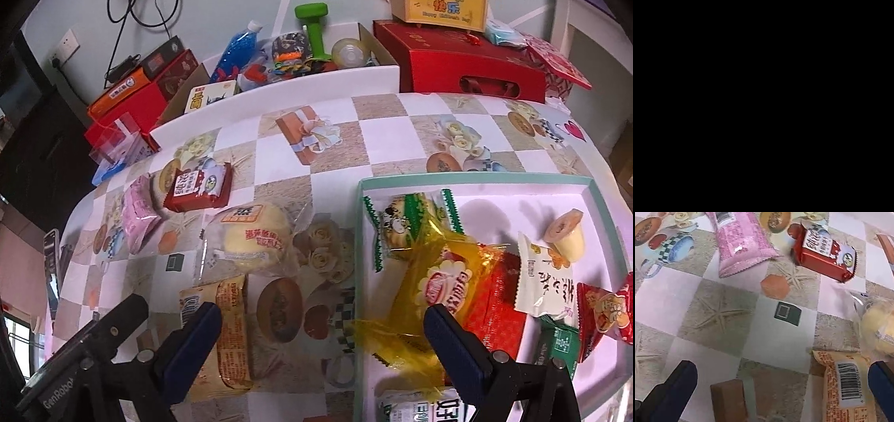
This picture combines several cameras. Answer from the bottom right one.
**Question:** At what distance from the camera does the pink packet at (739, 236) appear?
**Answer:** about 7.2 in

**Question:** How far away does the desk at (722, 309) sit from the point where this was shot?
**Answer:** about 7.4 in

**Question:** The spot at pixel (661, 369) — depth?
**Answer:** about 6.1 in

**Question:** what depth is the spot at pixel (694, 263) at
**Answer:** about 8.0 in

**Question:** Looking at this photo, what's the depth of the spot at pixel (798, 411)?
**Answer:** about 6.2 in

